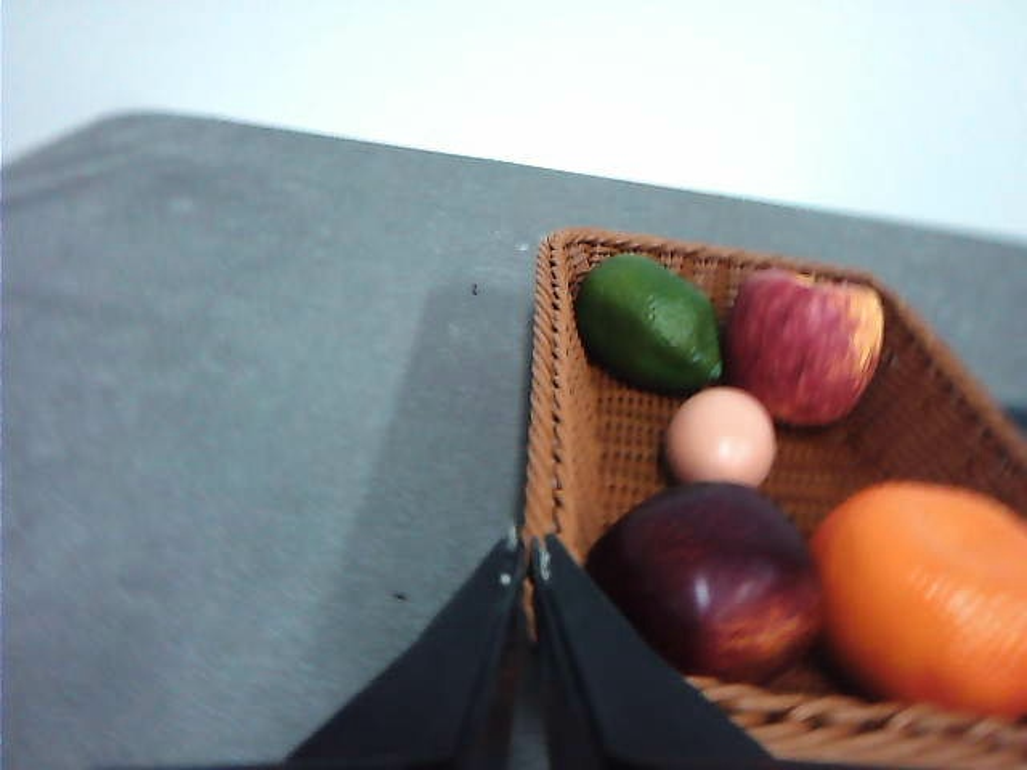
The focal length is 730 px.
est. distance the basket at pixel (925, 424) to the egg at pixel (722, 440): 0.110 m
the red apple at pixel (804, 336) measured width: 0.068 m
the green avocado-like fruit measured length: 0.082 m
